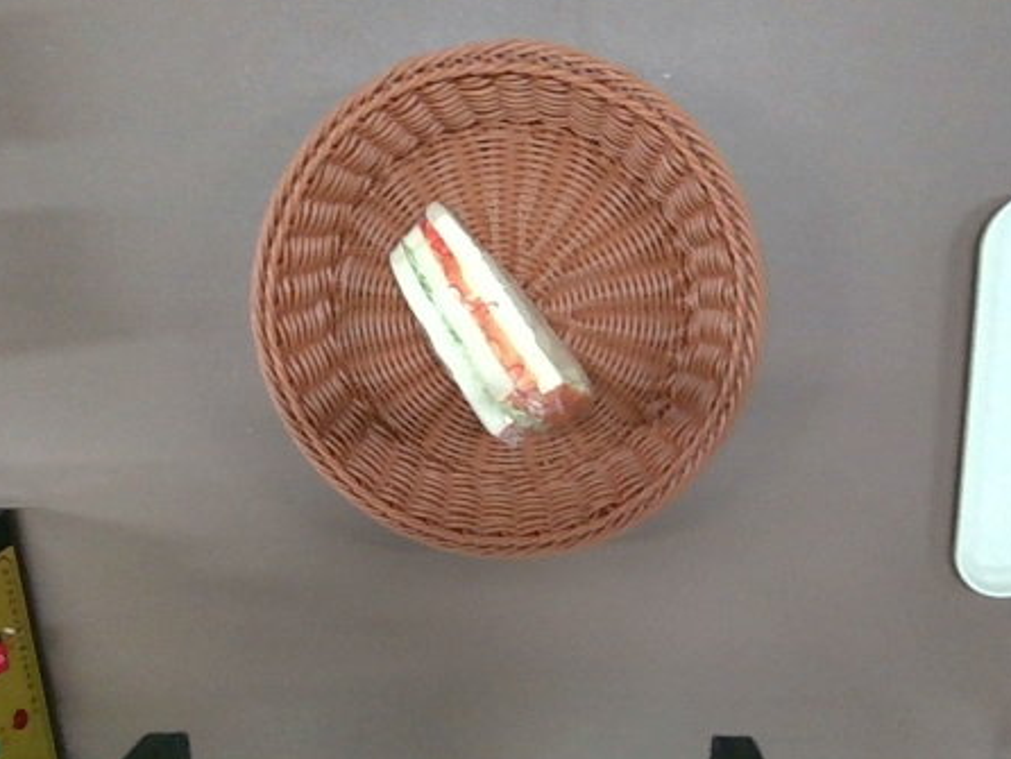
**Question:** To be centred horizontally in the shot, must the round reddish-brown basket seen at <302, 365> move to the right or to the left?
**Answer:** right

**Question:** In image coordinates, is the round reddish-brown basket seen at <302, 365> located right or left of the sandwich?
**Answer:** left

**Question:** I need to know whether the round reddish-brown basket seen at <302, 365> is too wide for fingers that open to 0.12 m. Is it? Return a boolean.
**Answer:** true

